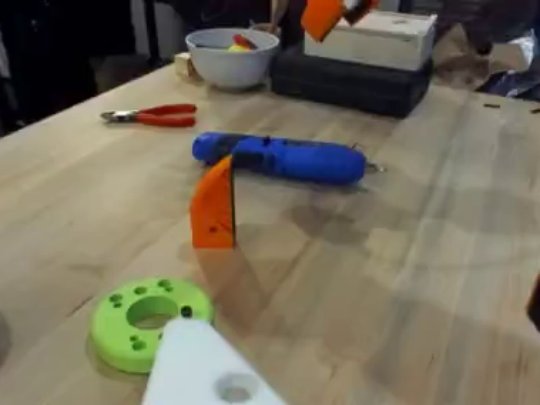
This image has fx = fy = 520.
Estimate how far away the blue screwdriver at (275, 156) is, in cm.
61.3
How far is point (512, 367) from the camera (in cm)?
38.7
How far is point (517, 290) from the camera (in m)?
0.461
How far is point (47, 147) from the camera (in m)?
0.658
